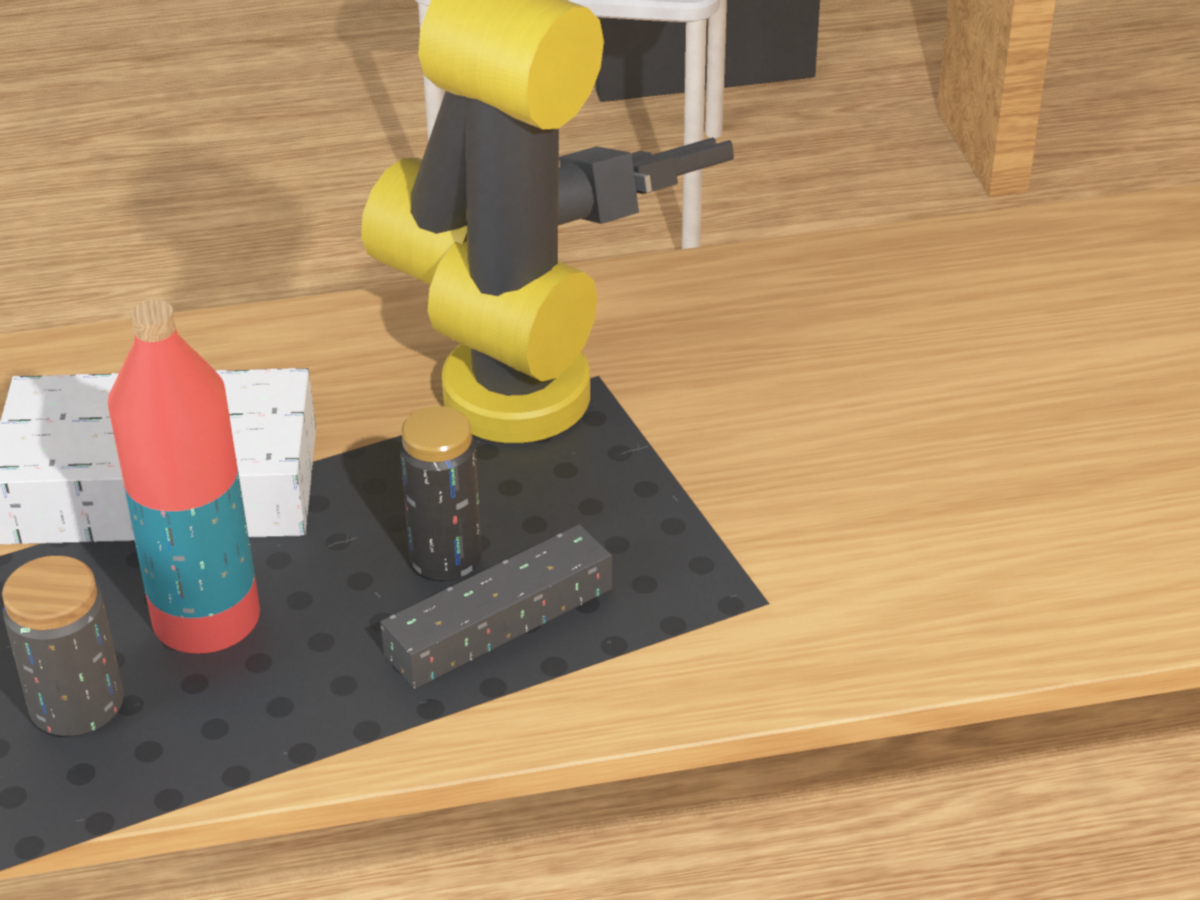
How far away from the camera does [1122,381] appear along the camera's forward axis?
2.01 m

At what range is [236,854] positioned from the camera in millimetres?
2480

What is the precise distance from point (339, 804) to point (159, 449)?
0.979 ft

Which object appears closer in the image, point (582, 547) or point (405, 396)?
point (582, 547)

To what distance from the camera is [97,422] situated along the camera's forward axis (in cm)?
187.0

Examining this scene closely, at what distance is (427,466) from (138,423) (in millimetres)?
241

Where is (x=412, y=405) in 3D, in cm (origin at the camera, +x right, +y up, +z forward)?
(-17.1, 4.1, 199.6)

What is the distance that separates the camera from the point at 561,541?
1.80 meters

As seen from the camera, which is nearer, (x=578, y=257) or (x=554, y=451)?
(x=554, y=451)

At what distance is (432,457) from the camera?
172.8 cm

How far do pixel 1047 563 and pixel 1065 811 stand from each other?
0.77 meters

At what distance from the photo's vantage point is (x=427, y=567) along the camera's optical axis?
180.7 cm

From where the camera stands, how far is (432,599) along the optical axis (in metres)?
1.75

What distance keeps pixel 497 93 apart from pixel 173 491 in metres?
0.41

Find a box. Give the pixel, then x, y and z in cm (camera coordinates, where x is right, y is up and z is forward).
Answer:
(496, 605), at (-8.3, -12.4, 174.2)

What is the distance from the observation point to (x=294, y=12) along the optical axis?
12.872 ft

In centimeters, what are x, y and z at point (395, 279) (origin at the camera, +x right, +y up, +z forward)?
(-31.0, 25.8, 330.9)

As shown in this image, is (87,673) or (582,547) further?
(582,547)
